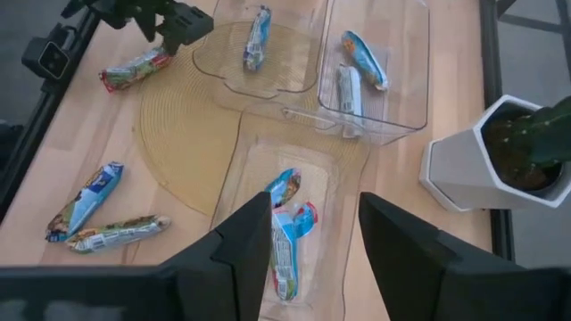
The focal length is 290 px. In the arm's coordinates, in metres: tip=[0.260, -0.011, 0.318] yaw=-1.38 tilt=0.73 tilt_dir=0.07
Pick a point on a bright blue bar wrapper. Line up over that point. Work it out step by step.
Bright blue bar wrapper: pixel (74, 215)
Where the gripper would land: (268, 252)
Error right in the image ≈ -0.263 m
Error up in the image ≈ 0.045 m
Image right, in the arm's axes = (cos(yaw), sin(yaw)) = (cos(-1.38), sin(-1.38)) = (0.190, -0.982)
Image up, in the arm's axes = (-sin(yaw), cos(yaw)) = (0.982, 0.190)
Move = error right × image right + error up × image up = -0.263 × (0.190, -0.982) + 0.045 × (0.982, 0.190) = (-0.006, 0.267) m
Target = tip + move = (0.260, -0.011) + (-0.006, 0.267) = (0.254, 0.256) m
Length of the move = √((-0.006)² + 0.267²) = 0.267 m
Already lined up (within 0.02 m)? 0.267 ≥ 0.02, so no
